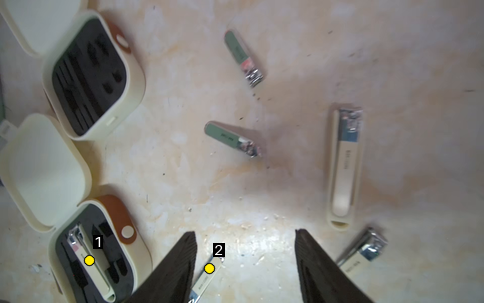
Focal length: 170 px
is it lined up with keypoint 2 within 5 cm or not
No
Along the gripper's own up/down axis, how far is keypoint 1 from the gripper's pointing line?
Down 9.4 cm
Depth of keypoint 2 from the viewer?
~16.6 cm
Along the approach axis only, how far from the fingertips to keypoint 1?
~5.0 cm
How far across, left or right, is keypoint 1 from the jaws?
Left 16.7 cm
